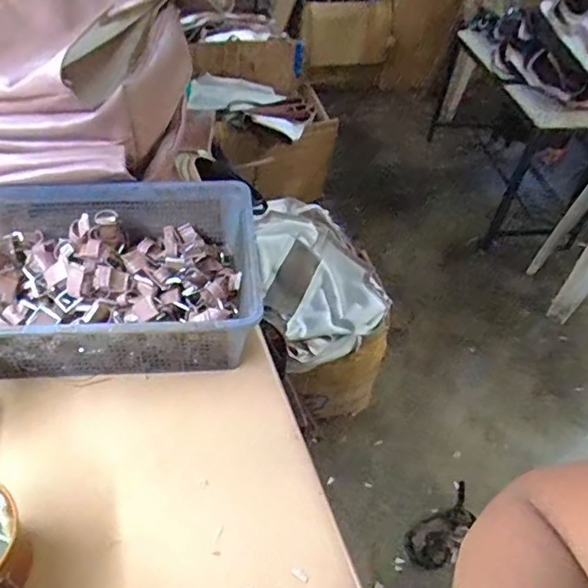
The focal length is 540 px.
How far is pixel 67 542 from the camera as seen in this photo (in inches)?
15.77

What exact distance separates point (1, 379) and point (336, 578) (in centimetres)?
35.7

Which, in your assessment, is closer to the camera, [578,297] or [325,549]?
[325,549]

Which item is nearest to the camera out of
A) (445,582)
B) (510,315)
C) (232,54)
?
(445,582)

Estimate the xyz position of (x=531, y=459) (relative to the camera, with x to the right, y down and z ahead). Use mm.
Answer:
(608, 425, 1394)

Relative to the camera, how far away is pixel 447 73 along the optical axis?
2516mm

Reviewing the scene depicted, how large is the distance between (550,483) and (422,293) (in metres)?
1.462

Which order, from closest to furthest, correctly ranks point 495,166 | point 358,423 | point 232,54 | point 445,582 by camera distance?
1. point 445,582
2. point 358,423
3. point 232,54
4. point 495,166

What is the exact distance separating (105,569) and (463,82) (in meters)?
2.509

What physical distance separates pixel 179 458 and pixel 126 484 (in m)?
0.049

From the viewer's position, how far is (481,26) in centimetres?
228.9

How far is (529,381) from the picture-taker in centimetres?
155.2

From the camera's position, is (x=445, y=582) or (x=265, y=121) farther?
(x=265, y=121)

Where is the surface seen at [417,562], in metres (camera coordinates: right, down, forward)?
(0.271, 0.588, 1.160)

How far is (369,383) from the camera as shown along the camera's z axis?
1308 mm

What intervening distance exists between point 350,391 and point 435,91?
1.855m

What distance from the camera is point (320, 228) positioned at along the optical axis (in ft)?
4.245

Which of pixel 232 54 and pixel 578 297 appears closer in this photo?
pixel 578 297

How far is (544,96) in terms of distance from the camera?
5.801 ft

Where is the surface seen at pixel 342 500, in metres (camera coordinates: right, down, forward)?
(0.113, 0.478, 1.227)

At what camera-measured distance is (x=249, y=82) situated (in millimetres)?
2112

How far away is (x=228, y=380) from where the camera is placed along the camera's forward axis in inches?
20.48

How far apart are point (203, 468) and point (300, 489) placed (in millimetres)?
85
